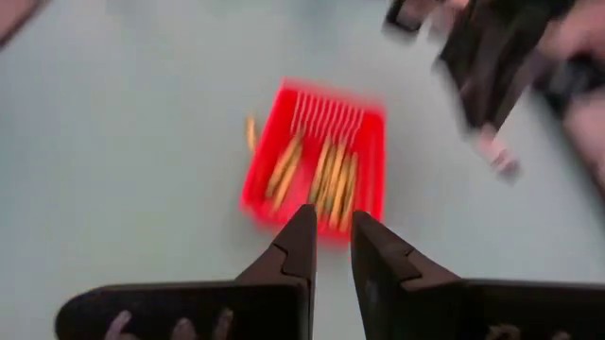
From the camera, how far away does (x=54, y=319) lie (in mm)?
215

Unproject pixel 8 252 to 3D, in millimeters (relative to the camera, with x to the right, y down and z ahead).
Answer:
(-226, 61, 232)

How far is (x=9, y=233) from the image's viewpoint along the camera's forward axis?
0.783 ft

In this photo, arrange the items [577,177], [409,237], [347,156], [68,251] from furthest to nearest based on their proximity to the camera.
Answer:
[577,177]
[347,156]
[409,237]
[68,251]

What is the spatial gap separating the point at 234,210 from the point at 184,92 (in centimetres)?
15.6

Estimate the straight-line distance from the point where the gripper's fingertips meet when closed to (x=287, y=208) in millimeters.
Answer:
181

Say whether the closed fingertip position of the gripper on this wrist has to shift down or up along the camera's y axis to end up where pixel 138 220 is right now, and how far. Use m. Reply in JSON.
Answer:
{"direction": "down", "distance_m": 0.022}

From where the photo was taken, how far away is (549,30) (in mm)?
215

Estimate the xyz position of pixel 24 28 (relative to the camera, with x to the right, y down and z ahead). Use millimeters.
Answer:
(-323, -165, 350)

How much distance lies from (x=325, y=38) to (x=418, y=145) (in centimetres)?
20.6

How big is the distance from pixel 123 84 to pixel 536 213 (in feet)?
1.55

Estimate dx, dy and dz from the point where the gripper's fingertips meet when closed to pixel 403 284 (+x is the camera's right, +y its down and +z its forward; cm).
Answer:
(0.9, 0.4, -4.8)

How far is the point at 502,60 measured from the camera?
0.22m

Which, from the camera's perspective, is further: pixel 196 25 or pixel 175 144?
pixel 196 25

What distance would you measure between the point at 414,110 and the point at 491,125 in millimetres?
172

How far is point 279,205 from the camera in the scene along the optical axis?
0.28m

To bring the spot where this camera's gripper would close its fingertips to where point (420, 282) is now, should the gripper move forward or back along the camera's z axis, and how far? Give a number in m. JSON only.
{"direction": "back", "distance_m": 0.050}

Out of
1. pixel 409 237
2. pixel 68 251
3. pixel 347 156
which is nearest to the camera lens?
pixel 68 251

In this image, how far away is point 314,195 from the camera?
295 mm

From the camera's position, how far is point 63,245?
0.24m

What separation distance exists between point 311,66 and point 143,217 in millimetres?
268

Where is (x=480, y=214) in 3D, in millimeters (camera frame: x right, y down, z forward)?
(183, 44, 319)

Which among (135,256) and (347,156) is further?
(347,156)

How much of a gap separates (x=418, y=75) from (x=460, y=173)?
0.16 metres

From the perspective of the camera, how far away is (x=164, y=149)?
0.30 m

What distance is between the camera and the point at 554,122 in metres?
0.42
